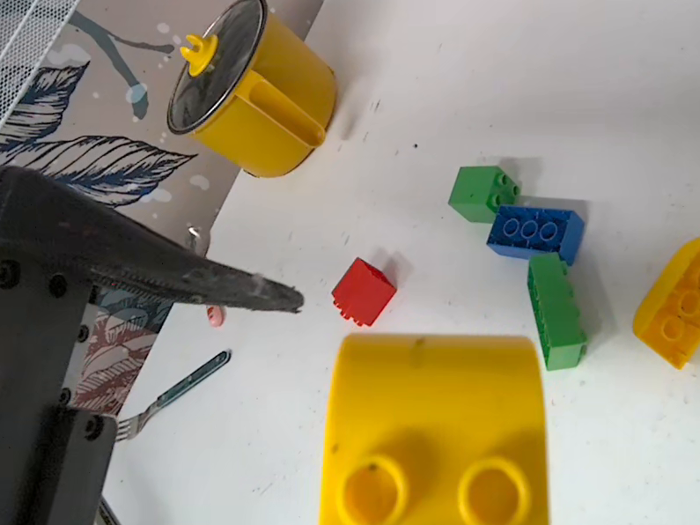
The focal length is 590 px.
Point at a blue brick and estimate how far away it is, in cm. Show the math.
Location: (526, 232)
Opposite edges: (493, 226), (580, 239)
Size in the image = sqrt((580 - 493)**2 + (239 - 226)**2) = 88 px
True size ~ 6.6 cm
Distance = focal length * true size / size in the image = 590 * 6.6 / 88 = 44.2 cm
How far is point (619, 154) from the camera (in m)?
0.425
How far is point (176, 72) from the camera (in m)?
0.786
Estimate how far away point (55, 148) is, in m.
0.706
